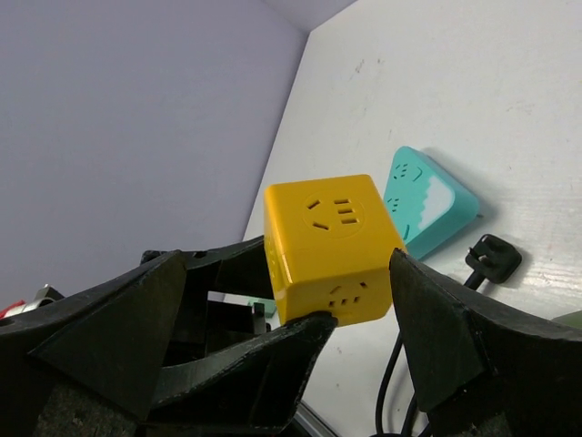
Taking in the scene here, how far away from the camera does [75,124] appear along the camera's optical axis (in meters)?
0.62

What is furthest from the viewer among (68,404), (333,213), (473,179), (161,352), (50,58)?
(50,58)

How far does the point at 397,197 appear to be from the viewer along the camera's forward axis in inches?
15.66

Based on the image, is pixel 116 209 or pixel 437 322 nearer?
pixel 437 322

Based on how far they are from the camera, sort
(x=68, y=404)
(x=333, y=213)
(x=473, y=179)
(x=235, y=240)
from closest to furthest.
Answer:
(x=68, y=404) < (x=333, y=213) < (x=473, y=179) < (x=235, y=240)

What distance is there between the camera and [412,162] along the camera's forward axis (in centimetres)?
39.5

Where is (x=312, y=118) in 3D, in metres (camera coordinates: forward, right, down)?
(0.704, 0.029, -0.192)

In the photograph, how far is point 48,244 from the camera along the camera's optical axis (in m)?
0.61

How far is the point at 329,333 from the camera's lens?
17.7 cm

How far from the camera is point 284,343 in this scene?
0.17 m

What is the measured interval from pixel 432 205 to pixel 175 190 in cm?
53.3

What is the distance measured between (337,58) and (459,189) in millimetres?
469

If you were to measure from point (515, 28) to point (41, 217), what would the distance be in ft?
2.42

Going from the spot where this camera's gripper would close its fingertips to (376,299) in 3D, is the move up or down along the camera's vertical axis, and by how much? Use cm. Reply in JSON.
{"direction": "down", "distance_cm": 2.1}

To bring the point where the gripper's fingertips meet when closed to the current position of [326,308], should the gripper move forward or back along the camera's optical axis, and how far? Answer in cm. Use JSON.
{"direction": "forward", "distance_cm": 2.2}

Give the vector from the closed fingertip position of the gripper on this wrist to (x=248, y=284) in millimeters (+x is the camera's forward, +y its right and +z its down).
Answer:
(100, -29, 29)

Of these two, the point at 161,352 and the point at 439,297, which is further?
the point at 161,352

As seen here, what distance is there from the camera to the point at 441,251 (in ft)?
1.22

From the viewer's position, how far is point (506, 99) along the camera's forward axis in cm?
36.4

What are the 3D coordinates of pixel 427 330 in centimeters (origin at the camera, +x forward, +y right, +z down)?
(10.5, 3.8, 3.4)

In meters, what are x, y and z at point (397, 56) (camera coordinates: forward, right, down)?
(0.539, 0.152, -0.242)

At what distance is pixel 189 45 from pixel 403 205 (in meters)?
0.58

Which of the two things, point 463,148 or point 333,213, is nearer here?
point 333,213

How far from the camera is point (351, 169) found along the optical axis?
21.53 inches

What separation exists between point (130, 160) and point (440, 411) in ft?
2.28

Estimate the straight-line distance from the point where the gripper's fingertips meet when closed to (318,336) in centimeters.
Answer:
5.1

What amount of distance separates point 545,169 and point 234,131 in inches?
23.81
